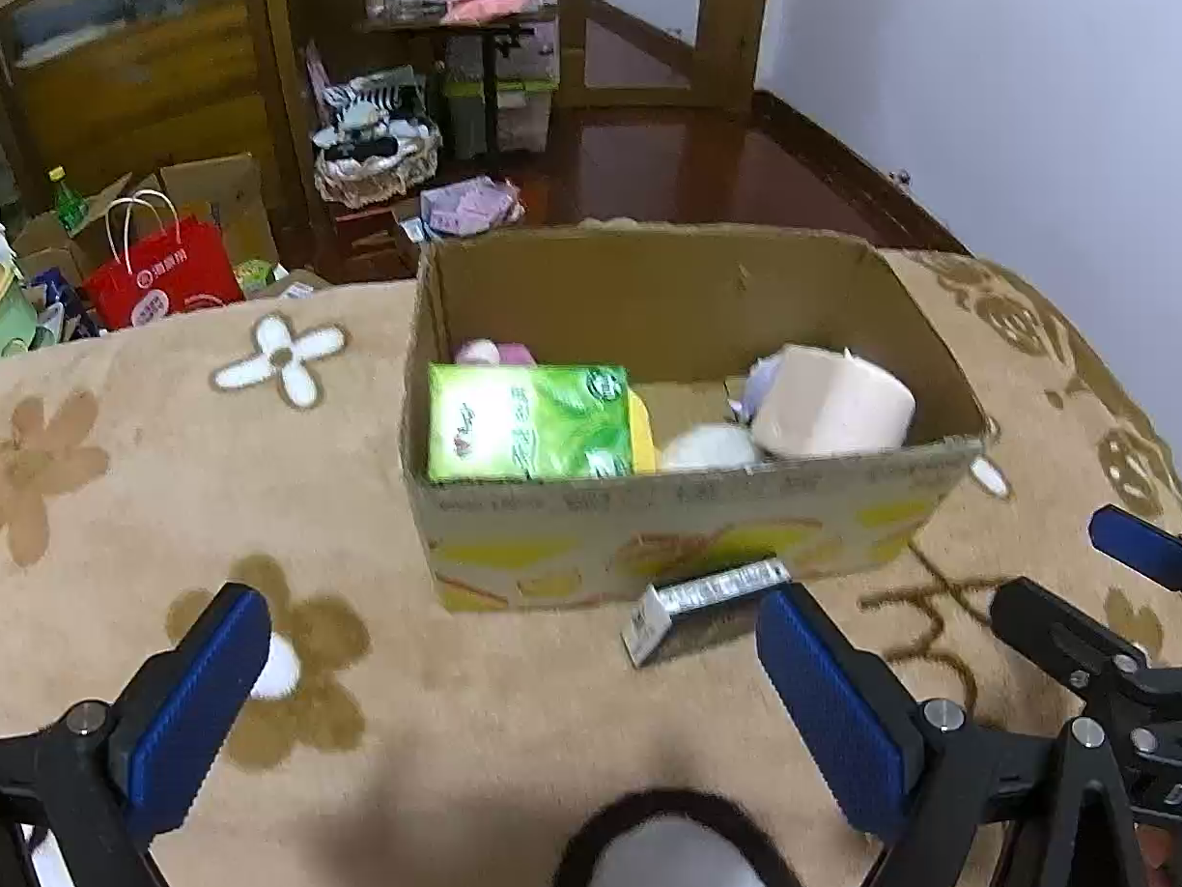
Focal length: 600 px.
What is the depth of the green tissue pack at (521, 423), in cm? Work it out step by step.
Physical size ≈ 7.2 cm
Opposite edges: (430, 423), (632, 423)
Size in pixels = 632 - 430 = 202 px
Distance = focal length × physical size / size in pixels = 600 × 7.2 / 202 = 21.4 cm
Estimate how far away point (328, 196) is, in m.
1.149
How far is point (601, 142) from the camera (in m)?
1.639
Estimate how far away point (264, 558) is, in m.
0.287
